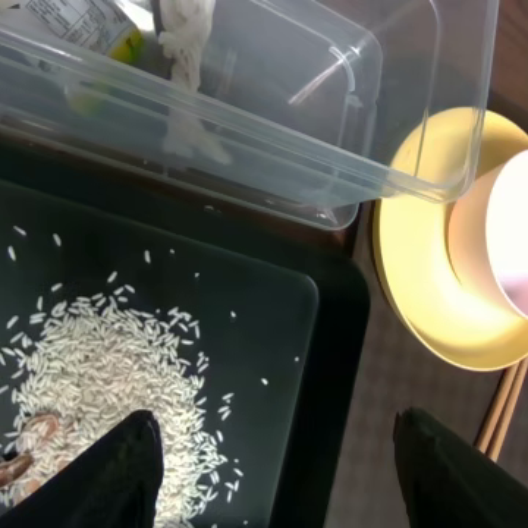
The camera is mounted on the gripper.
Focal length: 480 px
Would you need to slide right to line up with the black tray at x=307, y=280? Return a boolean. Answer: True
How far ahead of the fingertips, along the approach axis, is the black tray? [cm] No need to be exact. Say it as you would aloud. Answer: Nineteen centimetres
